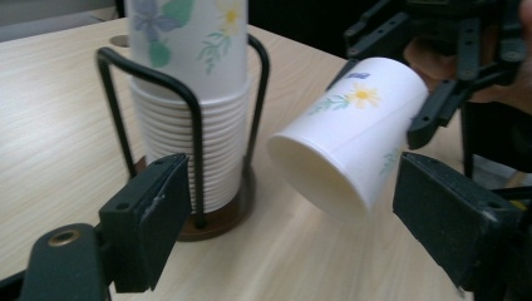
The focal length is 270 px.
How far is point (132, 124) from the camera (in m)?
0.289
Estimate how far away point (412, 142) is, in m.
0.157
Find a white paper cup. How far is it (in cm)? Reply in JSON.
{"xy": [335, 151], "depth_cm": 12.1}
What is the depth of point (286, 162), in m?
0.150
